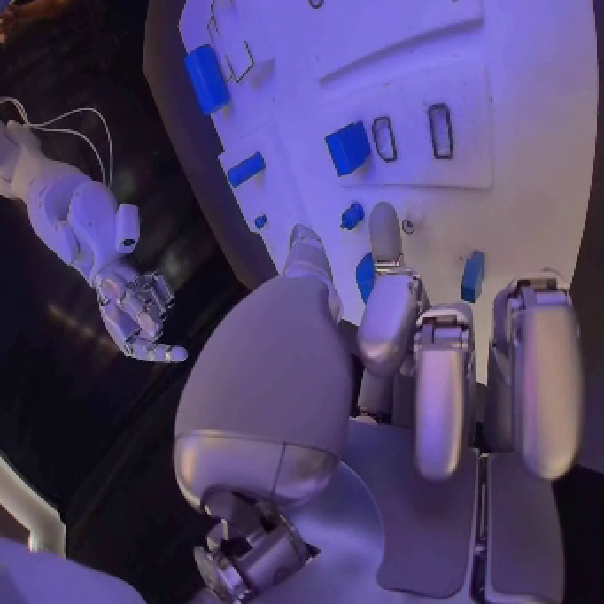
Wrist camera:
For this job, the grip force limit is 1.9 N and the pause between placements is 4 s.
**Question:** closer to camera: the point at (418, 18) or the surface at (374, 69)?
**Answer:** The point at (418, 18), I think.

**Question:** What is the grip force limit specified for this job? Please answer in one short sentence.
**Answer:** The grip force limit is 1.9 N.

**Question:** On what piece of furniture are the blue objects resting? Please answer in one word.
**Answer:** Table

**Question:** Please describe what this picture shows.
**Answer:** A metallic robotic hand is held above a pale table bearing several blue objects and dark outlines, while another robotic arm and hand are visible to the left.

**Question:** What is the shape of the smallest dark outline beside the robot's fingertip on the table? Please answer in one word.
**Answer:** Circle

